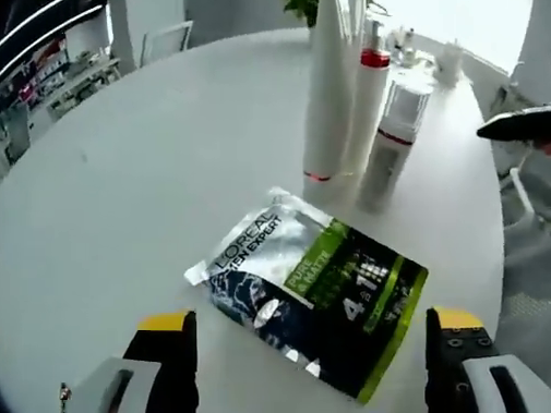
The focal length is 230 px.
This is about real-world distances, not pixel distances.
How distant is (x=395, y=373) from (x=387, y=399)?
0.81 inches

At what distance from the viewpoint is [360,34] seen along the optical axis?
0.116m

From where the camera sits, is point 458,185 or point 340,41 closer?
point 340,41

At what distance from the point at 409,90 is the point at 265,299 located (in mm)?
171

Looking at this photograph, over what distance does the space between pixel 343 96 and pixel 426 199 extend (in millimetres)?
157

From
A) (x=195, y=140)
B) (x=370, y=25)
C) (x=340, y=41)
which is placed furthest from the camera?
(x=195, y=140)

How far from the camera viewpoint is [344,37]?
10.2 cm

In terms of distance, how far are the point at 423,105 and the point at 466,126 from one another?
15.22 inches

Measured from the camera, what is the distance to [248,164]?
251mm

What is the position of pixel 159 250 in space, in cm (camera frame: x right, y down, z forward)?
(-10.3, 3.7, 18.4)

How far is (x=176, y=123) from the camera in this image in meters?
0.327

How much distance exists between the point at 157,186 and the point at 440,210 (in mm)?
310

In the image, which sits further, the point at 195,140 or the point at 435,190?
the point at 195,140

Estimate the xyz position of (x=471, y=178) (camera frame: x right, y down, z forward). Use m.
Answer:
(0.273, -0.044, 0.236)

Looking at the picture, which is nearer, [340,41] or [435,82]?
[340,41]

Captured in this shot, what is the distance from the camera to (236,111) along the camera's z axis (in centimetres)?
33.6

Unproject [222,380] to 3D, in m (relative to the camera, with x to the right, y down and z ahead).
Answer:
(-0.040, 0.114, 0.118)

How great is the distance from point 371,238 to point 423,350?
0.340ft

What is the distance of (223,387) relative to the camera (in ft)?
0.376

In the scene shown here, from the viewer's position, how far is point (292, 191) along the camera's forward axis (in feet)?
0.729

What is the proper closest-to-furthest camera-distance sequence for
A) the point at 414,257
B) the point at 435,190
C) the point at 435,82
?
the point at 414,257 → the point at 435,190 → the point at 435,82

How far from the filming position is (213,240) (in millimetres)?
189

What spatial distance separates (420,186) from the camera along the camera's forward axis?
0.224m
